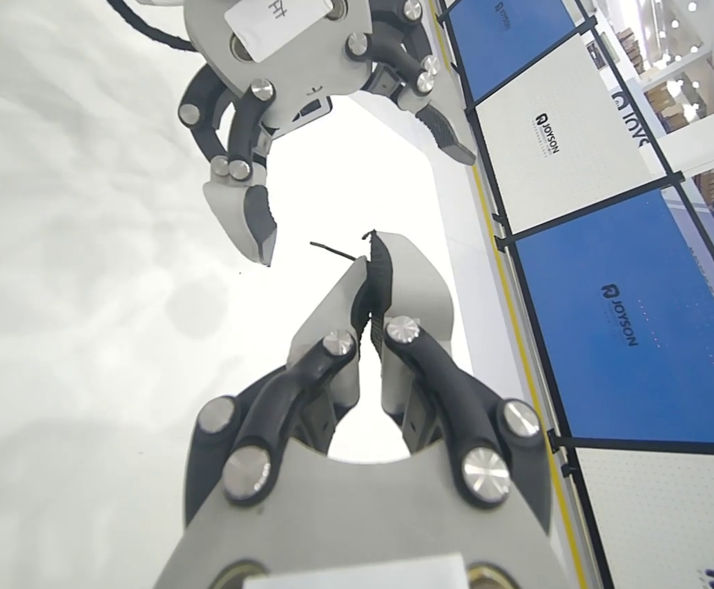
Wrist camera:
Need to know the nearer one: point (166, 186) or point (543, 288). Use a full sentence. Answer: Between point (166, 186) and point (543, 288), the lens is nearest to point (166, 186).
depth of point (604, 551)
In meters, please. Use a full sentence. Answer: In camera coordinates, point (604, 551) has a depth of 1.70m.
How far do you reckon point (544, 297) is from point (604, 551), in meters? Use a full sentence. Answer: The actual distance between point (544, 297) and point (604, 551) is close to 1.41m.
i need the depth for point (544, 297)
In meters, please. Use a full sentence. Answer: The camera sees point (544, 297) at a depth of 2.18m.
